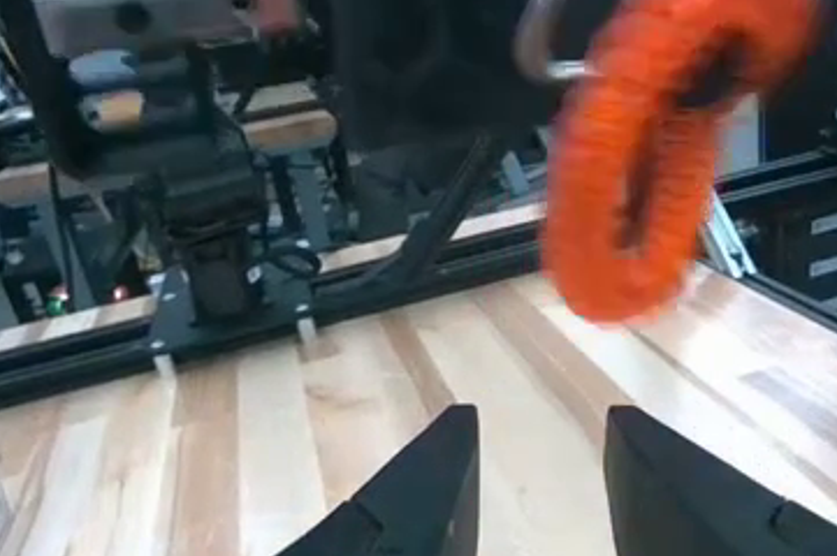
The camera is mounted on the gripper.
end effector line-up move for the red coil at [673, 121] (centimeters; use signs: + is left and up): -1.7, 4.5
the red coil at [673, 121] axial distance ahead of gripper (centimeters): 0.9
